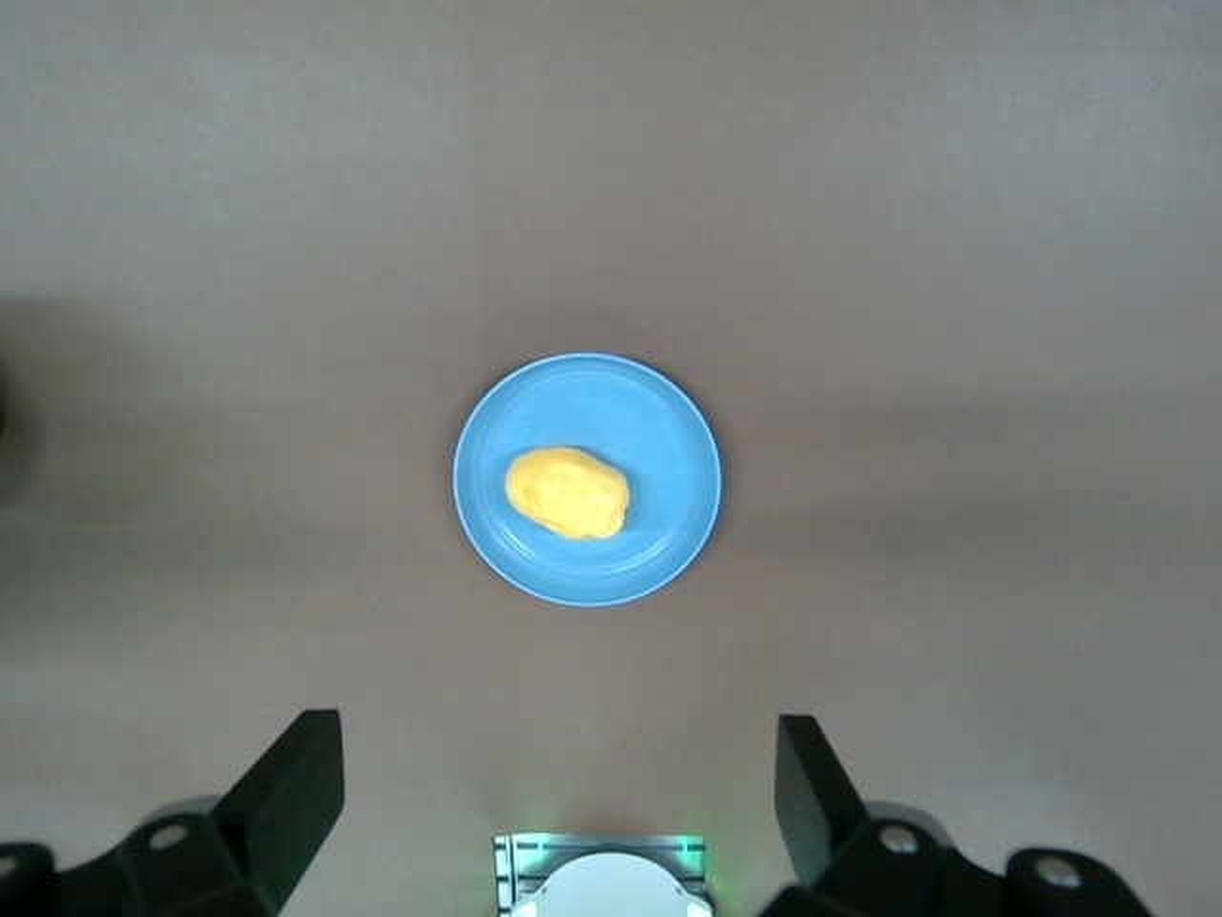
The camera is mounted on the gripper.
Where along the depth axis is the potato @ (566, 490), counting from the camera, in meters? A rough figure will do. about 0.52 meters
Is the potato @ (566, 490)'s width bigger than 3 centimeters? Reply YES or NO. YES
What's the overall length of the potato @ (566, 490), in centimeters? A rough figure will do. about 9 centimeters
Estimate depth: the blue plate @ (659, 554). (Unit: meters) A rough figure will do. about 0.57 meters
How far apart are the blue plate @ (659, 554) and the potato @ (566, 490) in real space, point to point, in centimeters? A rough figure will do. about 10 centimeters
